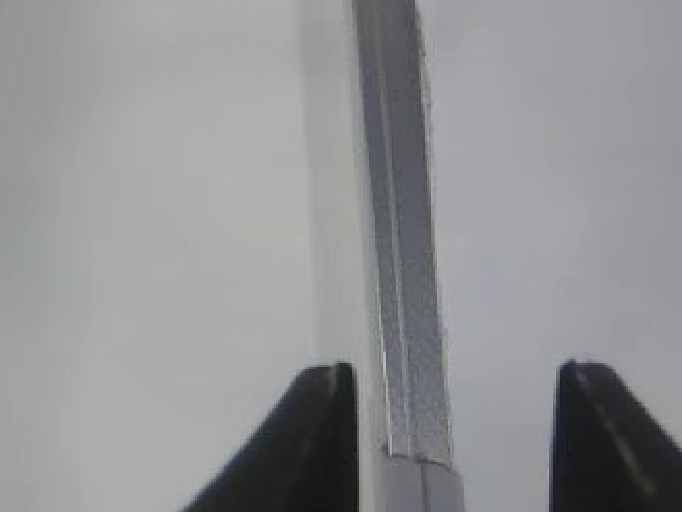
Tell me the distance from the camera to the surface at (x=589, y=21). About 0.326 meters
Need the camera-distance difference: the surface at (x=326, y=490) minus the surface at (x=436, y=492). About -0.217 meters
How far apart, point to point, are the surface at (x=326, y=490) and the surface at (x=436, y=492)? About 0.225 meters
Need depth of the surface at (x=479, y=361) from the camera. About 0.317 meters
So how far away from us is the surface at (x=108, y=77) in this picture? About 0.330 meters
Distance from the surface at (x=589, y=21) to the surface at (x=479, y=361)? About 0.117 meters
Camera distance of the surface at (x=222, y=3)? About 0.331 meters
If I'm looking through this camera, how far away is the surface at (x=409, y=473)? About 0.313 meters
